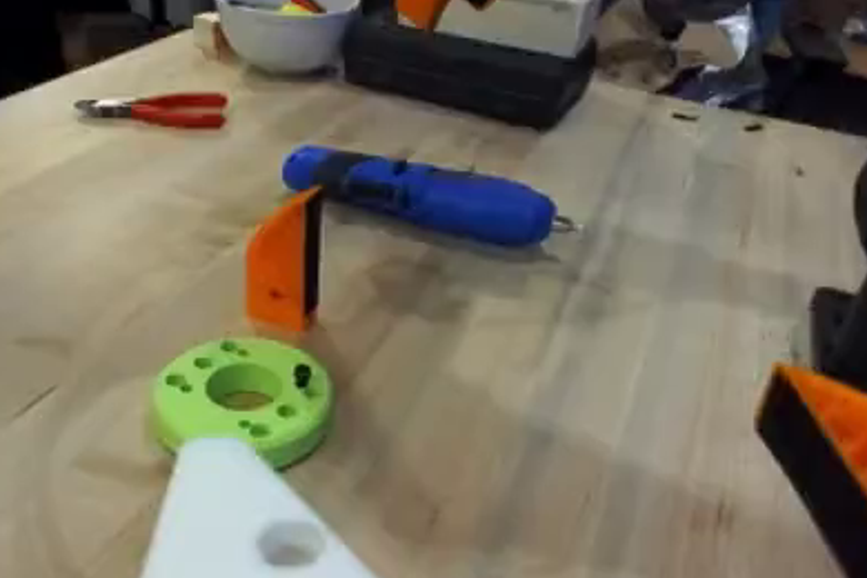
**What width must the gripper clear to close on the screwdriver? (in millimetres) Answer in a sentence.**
Side to side, the width of the screwdriver is about 41 mm.

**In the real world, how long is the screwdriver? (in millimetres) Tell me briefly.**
Along its longest axis, the screwdriver measures 228 mm.

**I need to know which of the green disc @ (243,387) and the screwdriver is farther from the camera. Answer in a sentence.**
Between the green disc @ (243,387) and the screwdriver, the object deeper in the scene is the screwdriver.

